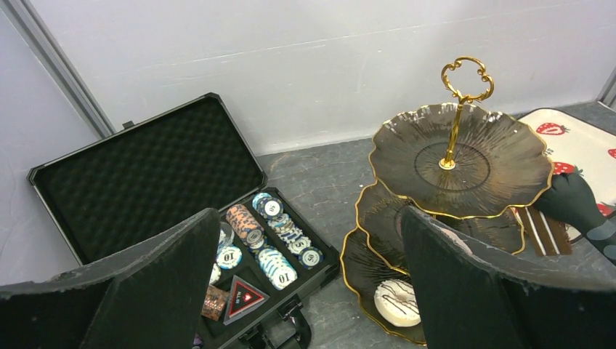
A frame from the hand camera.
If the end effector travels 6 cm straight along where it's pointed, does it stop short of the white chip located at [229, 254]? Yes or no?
yes
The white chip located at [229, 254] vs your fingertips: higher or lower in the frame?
In the frame, the white chip located at [229, 254] appears lower than the fingertips.
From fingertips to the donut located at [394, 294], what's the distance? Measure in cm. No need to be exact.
I estimate 34 cm.
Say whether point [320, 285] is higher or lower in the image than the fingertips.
Point [320, 285] is lower in the image.
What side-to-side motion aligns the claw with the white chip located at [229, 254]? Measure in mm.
For the white chip located at [229, 254]: 128 mm to the left.
